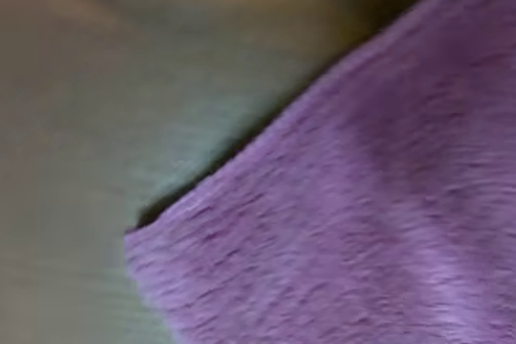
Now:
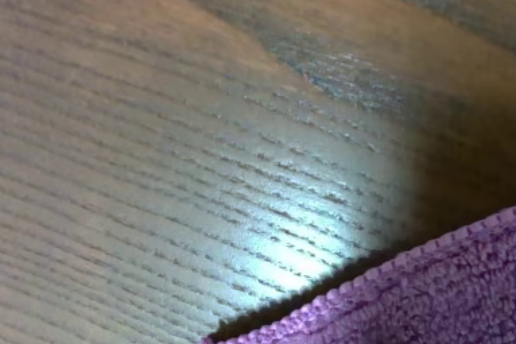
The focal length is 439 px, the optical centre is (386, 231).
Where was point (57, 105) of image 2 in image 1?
out of view
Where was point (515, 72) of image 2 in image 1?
out of view
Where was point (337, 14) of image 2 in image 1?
out of view
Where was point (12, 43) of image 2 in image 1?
out of view
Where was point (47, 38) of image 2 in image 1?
out of view
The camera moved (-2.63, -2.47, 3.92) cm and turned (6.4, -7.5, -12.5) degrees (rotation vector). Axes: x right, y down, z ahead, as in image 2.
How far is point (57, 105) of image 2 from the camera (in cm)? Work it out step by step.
Match in image 1: out of view, so can't triangulate
Depth ~ 9.0 cm
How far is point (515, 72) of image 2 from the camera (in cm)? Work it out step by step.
Match in image 1: out of view, so can't triangulate
Depth ~ 7.5 cm
